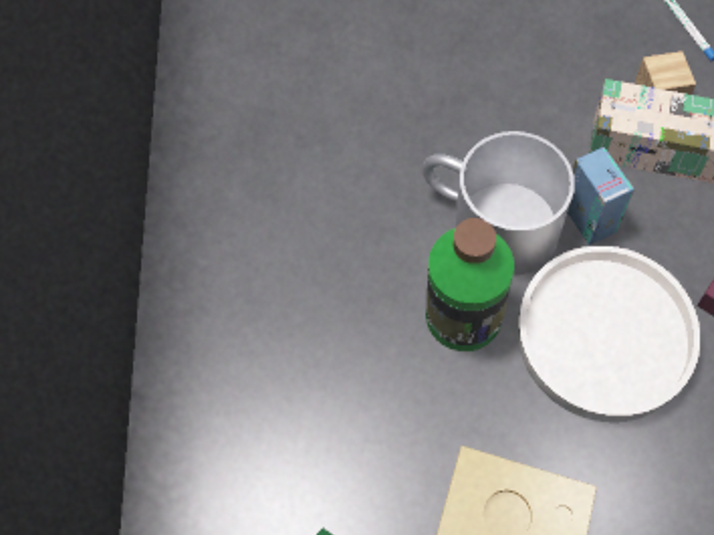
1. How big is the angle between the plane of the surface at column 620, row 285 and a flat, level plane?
0 deg
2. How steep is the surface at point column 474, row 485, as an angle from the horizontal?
0 deg
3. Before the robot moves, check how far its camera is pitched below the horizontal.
65 deg
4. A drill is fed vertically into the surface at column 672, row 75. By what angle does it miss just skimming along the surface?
89 deg
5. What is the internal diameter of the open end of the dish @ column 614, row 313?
13 centimeters
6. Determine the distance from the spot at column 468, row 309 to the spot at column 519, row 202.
17 centimeters
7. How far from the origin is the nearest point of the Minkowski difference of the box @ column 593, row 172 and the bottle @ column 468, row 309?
10 centimeters
